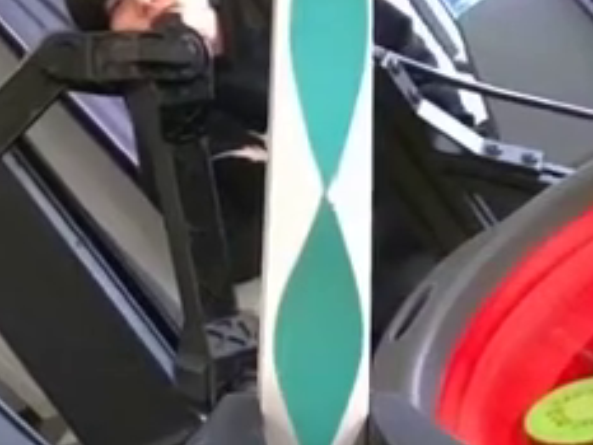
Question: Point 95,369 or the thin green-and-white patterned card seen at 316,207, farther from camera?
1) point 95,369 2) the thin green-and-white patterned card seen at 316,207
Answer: 1

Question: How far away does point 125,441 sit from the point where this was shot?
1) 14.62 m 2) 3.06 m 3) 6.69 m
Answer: 2

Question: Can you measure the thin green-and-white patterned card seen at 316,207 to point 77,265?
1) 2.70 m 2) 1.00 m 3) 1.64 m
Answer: 1

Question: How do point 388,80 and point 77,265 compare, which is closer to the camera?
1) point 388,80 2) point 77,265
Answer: 1

